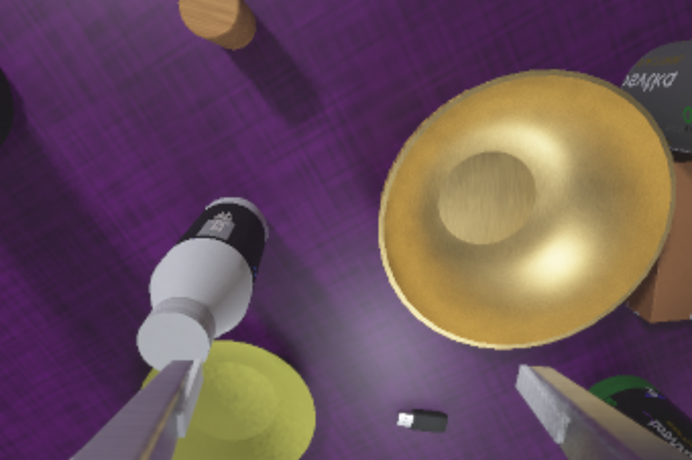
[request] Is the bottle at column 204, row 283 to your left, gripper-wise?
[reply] yes
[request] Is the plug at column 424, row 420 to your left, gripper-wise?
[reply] no
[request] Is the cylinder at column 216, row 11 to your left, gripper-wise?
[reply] yes
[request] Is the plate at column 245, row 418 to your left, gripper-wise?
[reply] yes
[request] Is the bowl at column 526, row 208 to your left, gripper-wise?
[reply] no
